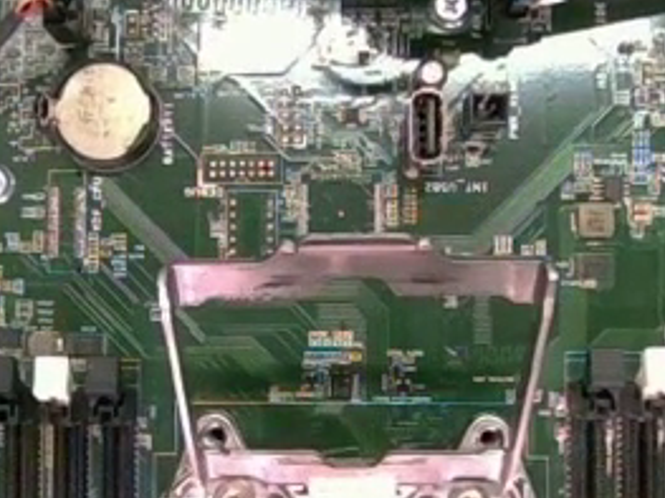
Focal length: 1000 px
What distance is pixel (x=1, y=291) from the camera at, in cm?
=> Estimated at 20.6cm.
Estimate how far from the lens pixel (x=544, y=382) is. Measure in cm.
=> Close to 20.3cm.
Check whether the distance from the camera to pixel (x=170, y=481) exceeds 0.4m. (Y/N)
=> N.
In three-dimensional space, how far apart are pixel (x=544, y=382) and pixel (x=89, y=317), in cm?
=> About 9.4cm, straight-line.
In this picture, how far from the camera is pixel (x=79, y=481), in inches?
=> The depth is 7.8in.
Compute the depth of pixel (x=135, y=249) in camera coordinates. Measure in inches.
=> 8.1in, roughly.
